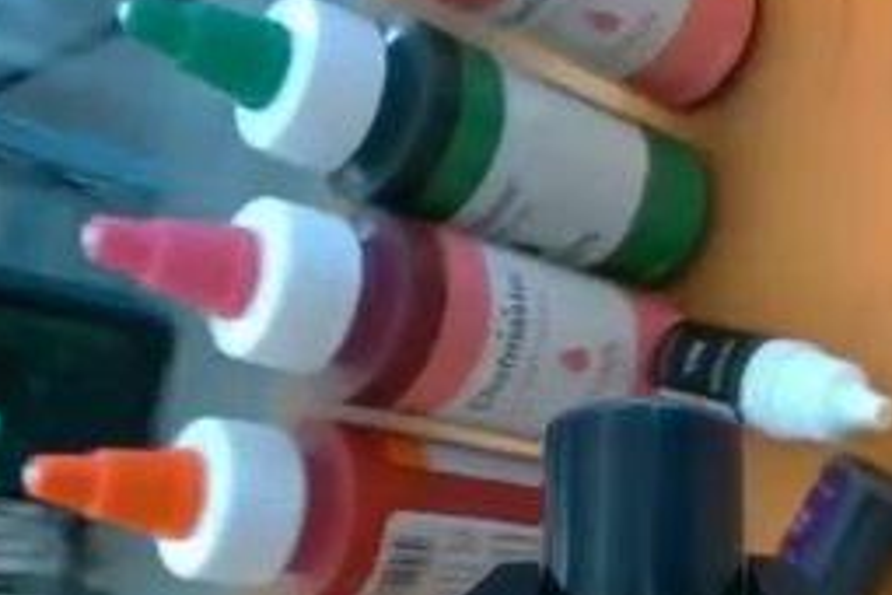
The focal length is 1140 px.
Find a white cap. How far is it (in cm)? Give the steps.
Location: (309, 127)
Edges: (289, 162), (339, 10)
Size in pixels = sqrt((339 - 289)^2 + (162 - 10)^2) = 160 px
True size ≈ 2.6 cm
Depth = focal length * true size / size in pixels = 1140 * 2.6 / 160 = 18.5 cm
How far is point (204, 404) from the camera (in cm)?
240.3
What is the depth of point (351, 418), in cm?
20.6
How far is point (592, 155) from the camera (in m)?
0.216
